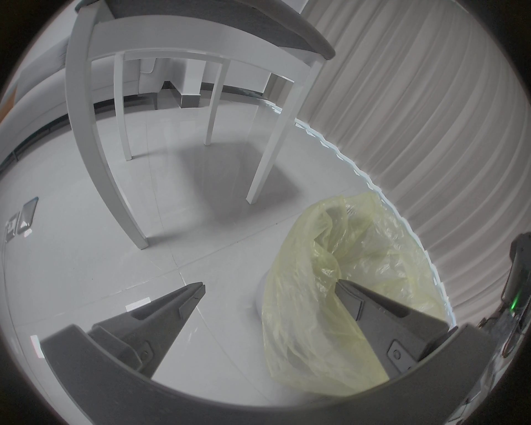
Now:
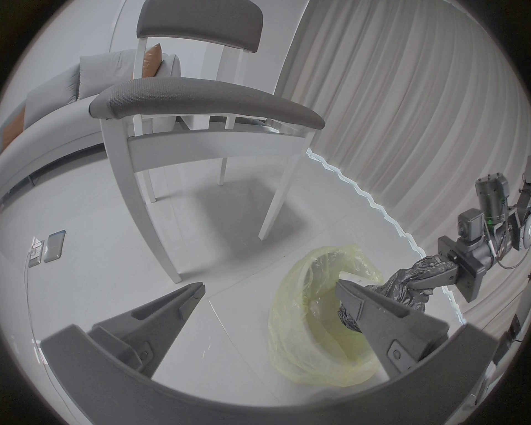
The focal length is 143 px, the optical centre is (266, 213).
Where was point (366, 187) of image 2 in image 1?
[365, 167]
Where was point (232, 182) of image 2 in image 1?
[220, 144]
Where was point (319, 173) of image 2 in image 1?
[316, 147]
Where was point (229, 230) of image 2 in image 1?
[211, 191]
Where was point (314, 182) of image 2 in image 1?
[311, 154]
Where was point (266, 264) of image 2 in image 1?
[254, 231]
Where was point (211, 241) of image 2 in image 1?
[190, 201]
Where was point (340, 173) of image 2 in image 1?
[338, 151]
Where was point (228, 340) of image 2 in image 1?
[202, 324]
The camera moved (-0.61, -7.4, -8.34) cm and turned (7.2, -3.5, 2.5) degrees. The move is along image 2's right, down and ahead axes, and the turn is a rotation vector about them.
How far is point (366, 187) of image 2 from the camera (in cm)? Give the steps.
Match in image 1: (365, 167)
Lens distortion: too large to triangulate
Depth by eye ≈ 120.6 cm
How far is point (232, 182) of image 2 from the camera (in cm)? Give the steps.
Match in image 1: (220, 144)
Lens distortion: too large to triangulate
Depth by eye ≈ 76.0 cm
